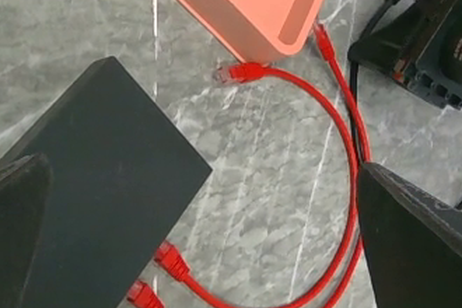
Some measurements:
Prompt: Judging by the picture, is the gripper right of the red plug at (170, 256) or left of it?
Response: Right.

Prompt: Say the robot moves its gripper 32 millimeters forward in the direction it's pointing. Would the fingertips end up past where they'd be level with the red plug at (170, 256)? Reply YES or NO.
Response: NO.

